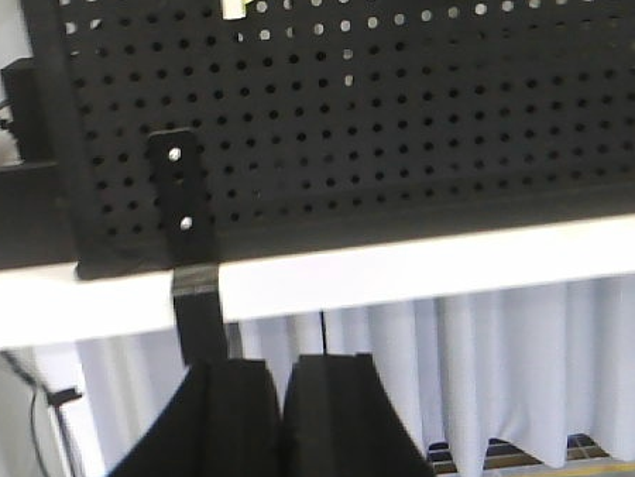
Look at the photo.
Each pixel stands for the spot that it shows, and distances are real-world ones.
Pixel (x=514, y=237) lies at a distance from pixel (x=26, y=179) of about 12.8 in.
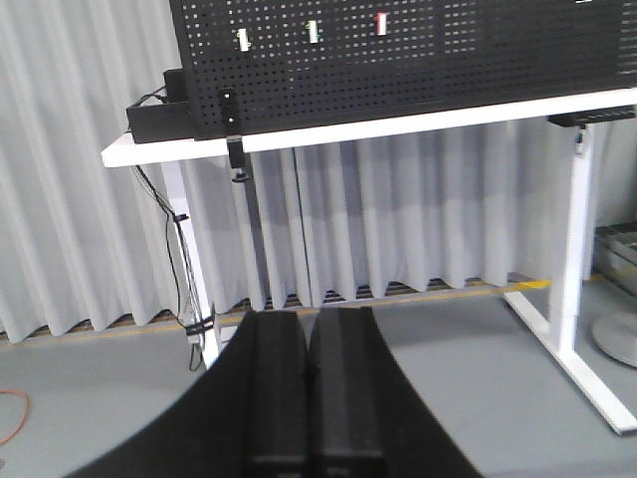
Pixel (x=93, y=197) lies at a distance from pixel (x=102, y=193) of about 3.1 in.
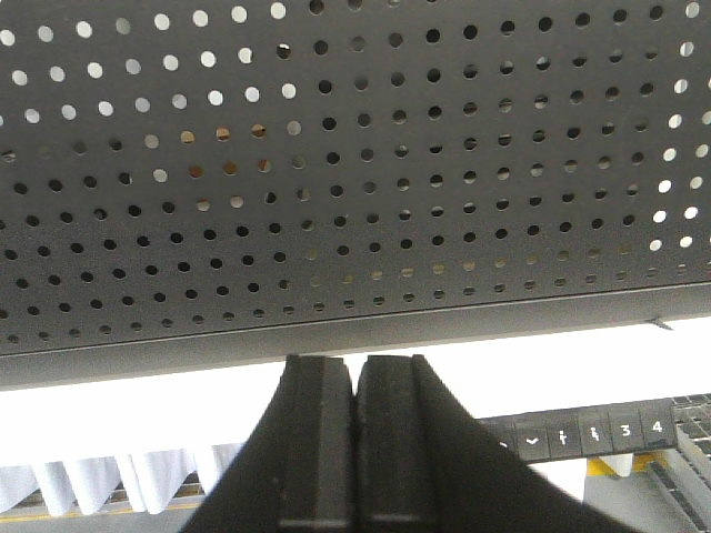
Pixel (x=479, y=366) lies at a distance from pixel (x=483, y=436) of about 8.4 in.
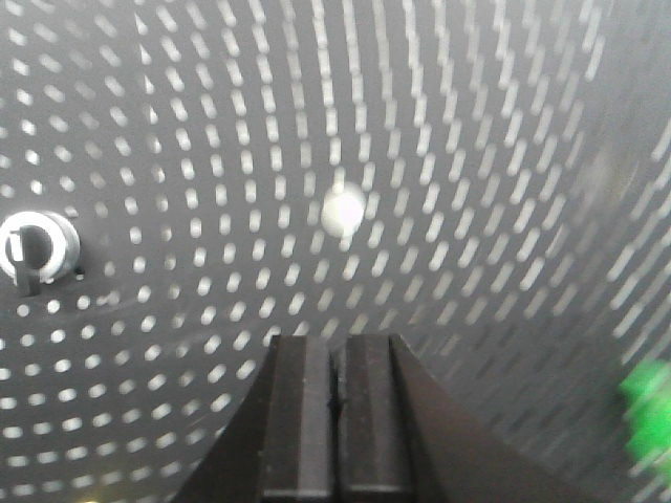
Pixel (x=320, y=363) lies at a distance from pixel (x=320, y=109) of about 7.9 in.
